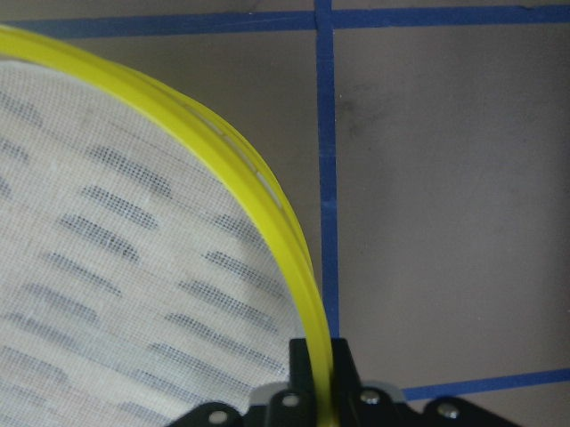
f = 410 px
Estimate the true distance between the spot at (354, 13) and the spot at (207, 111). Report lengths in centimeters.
9.7 cm

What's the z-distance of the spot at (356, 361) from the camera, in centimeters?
27.0 cm

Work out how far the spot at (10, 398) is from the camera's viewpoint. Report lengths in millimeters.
170 mm

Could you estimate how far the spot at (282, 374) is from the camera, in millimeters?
162 mm

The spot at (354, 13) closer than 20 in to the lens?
yes

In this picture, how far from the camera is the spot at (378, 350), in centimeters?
27.0 cm

